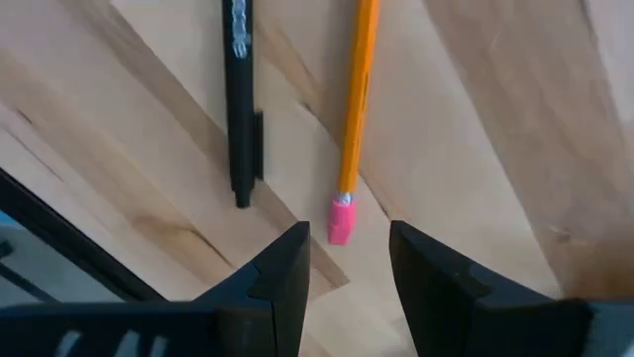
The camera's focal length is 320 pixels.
| Euclidean distance to the pencil at (354, 109) from fingertips (inches) | 2 |
| Up/down to aim the fingers at the black pen at (241, 99) (camera frame) | up |
| the black pen at (241, 99) side relative to gripper (left/right) | left |
